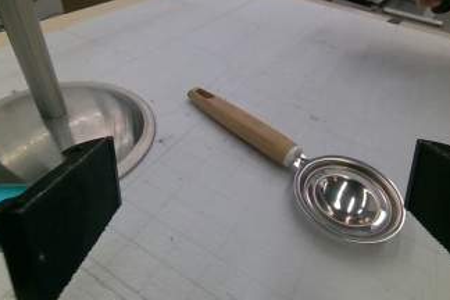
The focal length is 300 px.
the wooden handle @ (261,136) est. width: 2 centimeters
